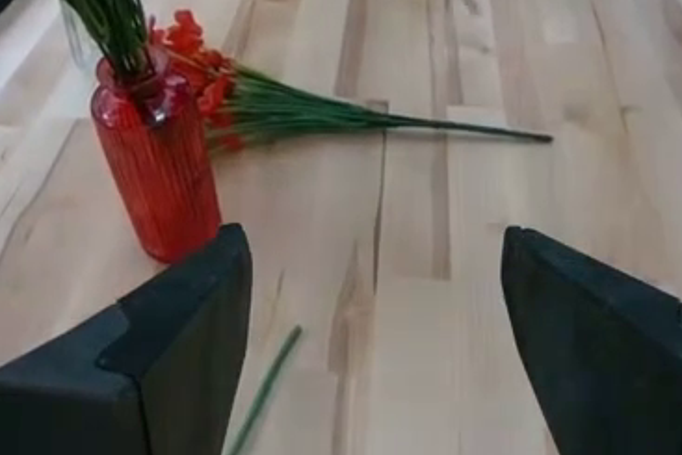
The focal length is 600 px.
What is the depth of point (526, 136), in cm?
43.7
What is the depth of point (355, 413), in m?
0.30
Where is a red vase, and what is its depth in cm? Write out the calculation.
Pixel: (147, 119)
Endpoints: (112, 170), (203, 138)
Span in the image = √((203 − 112)² + (170 − 138)²) = 96 px
Physical span ≈ 5.0 cm
Depth = focal length × physical span / span in the image = 600 × 5.0 / 96 = 31.2 cm
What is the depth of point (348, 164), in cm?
41.9
